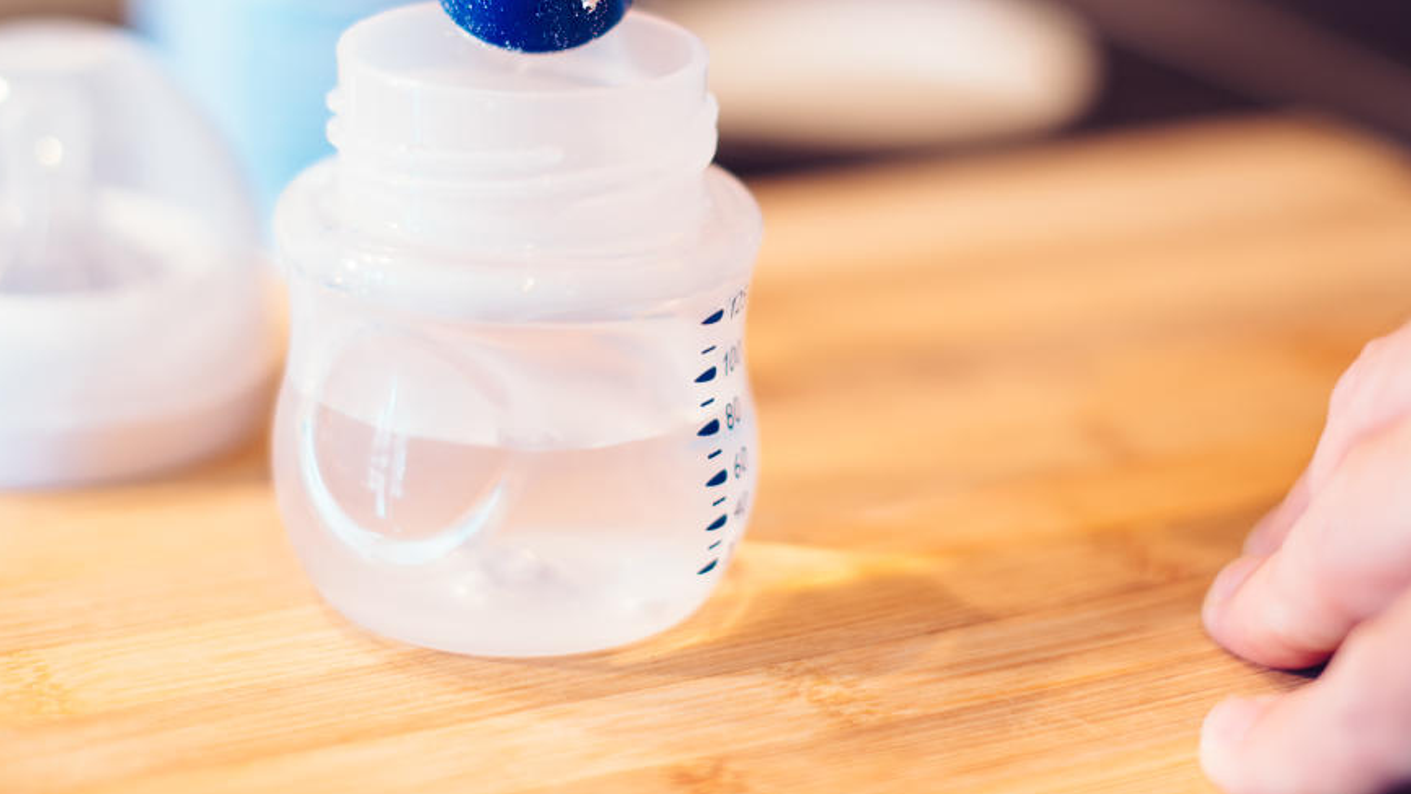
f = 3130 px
(1) Could you tell me the width of the clear baby bottle located at (x=516, y=344)? Give it in centimeters. Number only.
Solution: 6.8
(2) For the log: distance between the white bottle cap located at (x=38, y=269) and the clear baby bottle located at (x=516, y=344)? Give it in centimeters. Number only.
Solution: 10.3
